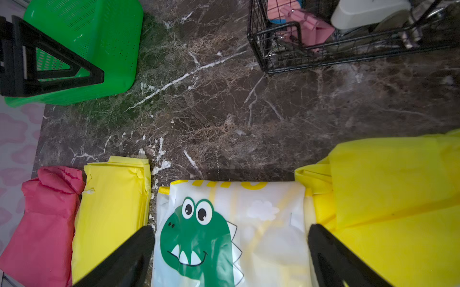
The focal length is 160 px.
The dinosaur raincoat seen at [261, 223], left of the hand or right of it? Right
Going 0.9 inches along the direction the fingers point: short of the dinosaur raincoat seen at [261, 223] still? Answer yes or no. Yes
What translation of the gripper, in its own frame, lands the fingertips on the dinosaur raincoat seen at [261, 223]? Right 1.3 inches; down 2.1 inches; forward 2.0 inches
